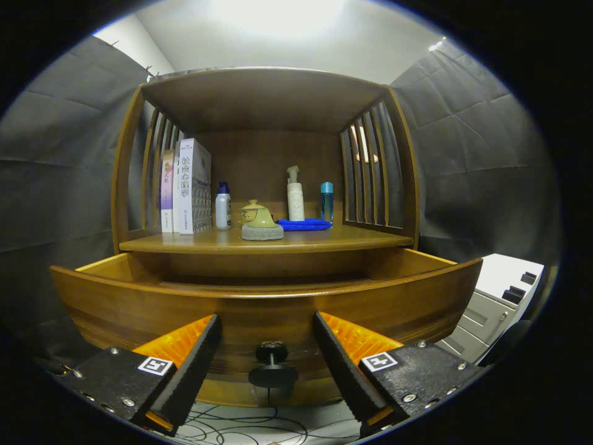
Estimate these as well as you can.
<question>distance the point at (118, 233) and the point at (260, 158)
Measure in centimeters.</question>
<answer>About 48.3 centimeters</answer>
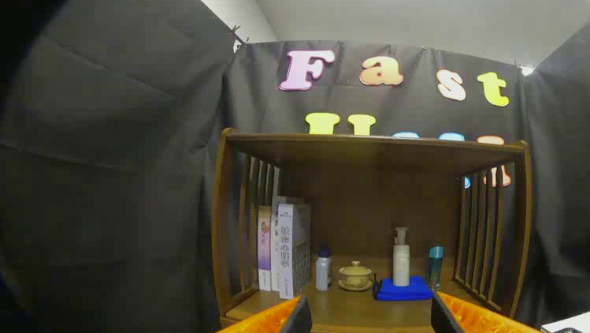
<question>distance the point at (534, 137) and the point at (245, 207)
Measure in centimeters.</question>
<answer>About 141.2 centimeters</answer>
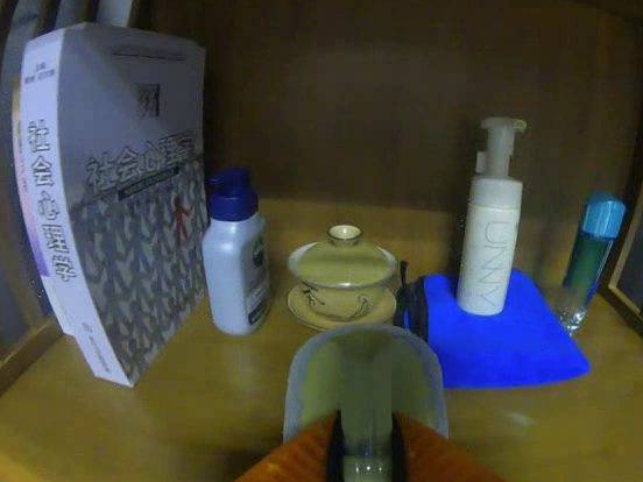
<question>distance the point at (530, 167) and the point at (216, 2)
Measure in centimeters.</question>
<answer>About 35.3 centimeters</answer>
